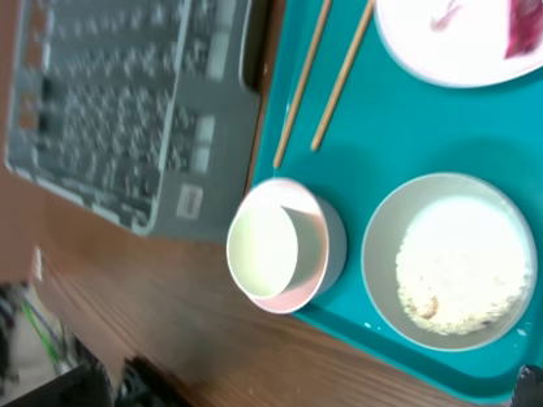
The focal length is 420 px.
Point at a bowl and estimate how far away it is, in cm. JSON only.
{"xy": [435, 187], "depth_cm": 30.4}
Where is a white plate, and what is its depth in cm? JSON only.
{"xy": [452, 57], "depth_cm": 32.2}
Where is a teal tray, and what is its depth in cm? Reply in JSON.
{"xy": [525, 131], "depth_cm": 29.7}
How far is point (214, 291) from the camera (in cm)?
51.4
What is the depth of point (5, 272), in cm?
81.6
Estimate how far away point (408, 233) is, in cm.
34.0
